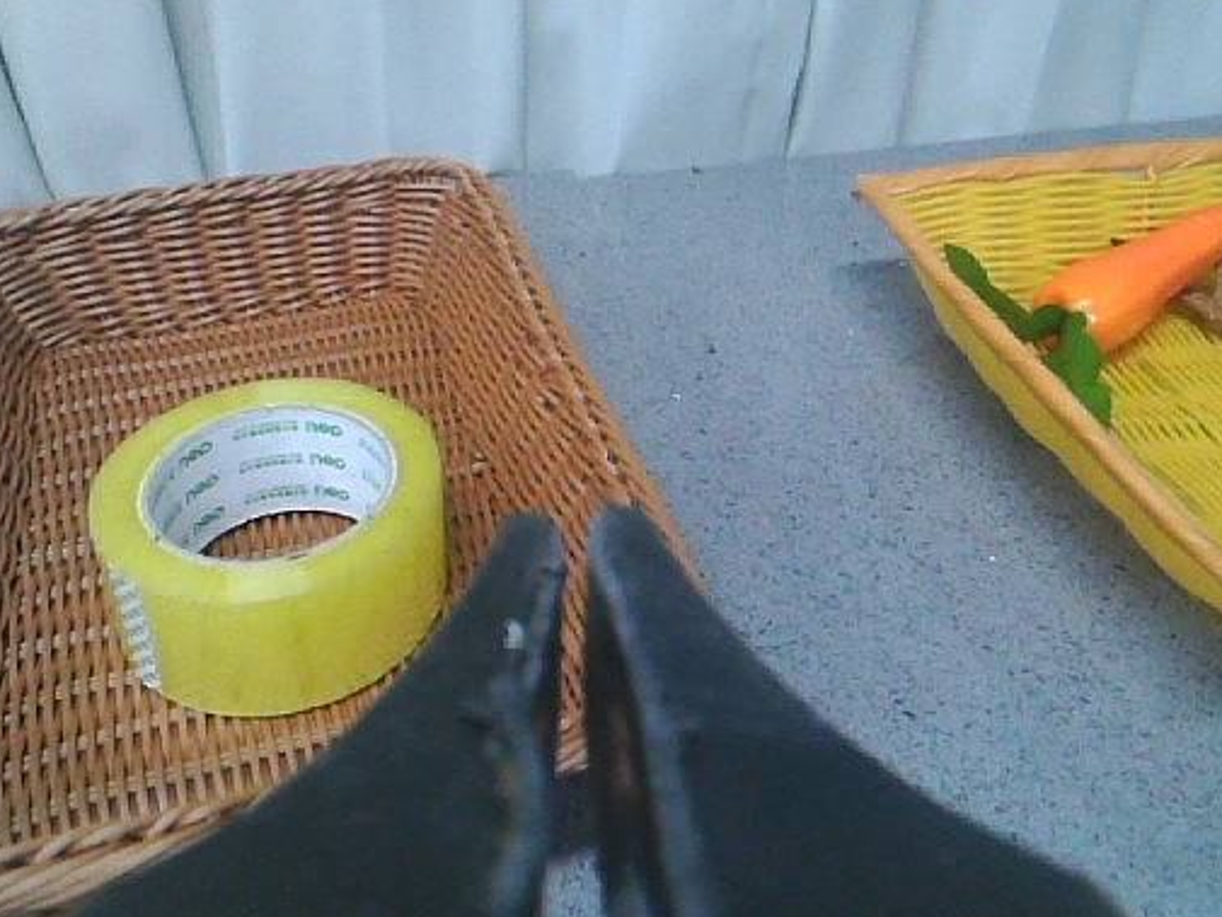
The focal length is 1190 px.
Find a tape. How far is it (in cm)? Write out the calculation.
Location: (274, 635)
Opposite edges: (109, 597), (442, 494)
Size in the image = sqrt((442 - 109)^2 + (597 - 494)^2) = 349 px
True size ≈ 10.2 cm
Distance = focal length * true size / size in the image = 1190 * 10.2 / 349 = 34.8 cm
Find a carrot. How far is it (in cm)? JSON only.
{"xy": [1119, 289], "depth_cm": 52.5}
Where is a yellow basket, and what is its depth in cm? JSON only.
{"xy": [1215, 460], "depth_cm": 48.7}
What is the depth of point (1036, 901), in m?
0.052
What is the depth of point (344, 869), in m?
0.053
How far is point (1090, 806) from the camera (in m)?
0.363
